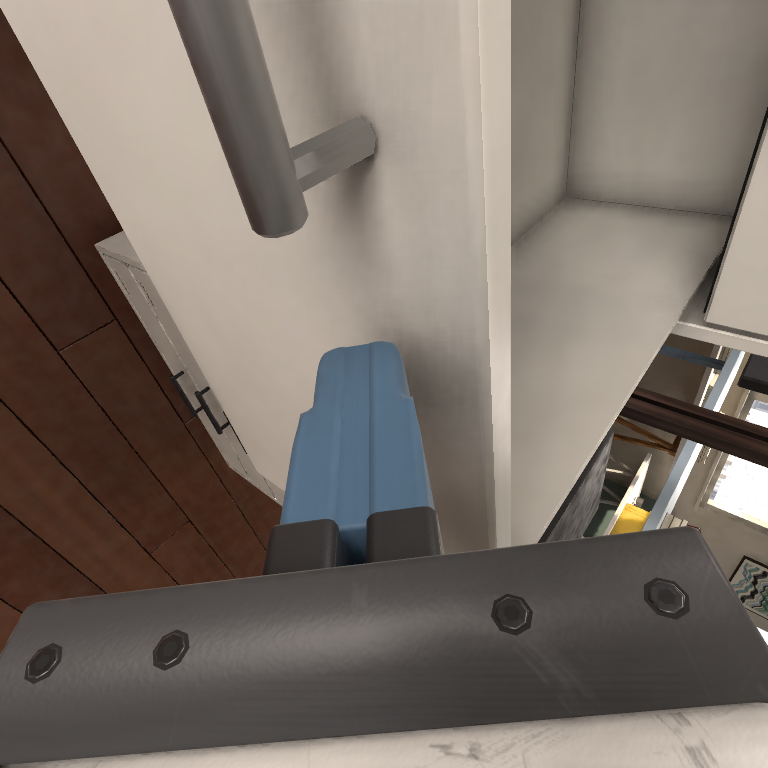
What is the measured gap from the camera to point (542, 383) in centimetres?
35.2

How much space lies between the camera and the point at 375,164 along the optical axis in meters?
0.102

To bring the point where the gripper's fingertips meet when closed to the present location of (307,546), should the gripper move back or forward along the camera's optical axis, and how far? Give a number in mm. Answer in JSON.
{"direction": "back", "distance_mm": 55}

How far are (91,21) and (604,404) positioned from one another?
1.057 ft

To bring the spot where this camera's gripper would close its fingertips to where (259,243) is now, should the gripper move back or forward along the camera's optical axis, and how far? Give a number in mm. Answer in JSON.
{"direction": "forward", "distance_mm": 21}

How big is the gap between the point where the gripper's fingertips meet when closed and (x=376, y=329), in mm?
21

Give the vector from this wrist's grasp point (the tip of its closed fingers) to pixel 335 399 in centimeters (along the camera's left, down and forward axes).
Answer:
(0.7, -0.1, -2.8)

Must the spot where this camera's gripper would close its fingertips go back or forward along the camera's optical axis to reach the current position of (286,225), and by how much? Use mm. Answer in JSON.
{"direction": "back", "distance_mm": 44}

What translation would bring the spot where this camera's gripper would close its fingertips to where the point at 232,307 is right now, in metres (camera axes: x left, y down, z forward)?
(0.058, -0.035, 0.065)

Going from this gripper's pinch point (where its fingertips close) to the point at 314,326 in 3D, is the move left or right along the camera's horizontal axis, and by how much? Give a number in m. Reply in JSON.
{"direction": "left", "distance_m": 0.020}

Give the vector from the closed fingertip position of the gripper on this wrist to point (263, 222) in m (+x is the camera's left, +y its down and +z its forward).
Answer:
(0.018, -0.033, -0.045)

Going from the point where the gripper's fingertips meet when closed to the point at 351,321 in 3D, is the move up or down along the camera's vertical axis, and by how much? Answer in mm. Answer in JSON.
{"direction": "up", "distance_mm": 23}

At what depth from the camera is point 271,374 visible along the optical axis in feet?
0.699

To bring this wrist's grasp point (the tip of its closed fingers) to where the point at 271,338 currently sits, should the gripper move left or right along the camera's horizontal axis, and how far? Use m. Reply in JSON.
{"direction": "left", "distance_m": 0.041}

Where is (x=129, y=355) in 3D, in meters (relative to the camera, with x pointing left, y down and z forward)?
(0.567, -0.063, 1.078)

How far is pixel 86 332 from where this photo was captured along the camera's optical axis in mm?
995

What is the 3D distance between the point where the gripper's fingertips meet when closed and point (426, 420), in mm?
27

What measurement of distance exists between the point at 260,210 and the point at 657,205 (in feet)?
1.820

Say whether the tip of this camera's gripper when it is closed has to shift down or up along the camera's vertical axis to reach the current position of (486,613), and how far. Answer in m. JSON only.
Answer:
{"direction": "down", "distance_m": 0.023}

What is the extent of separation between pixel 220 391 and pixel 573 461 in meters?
0.217
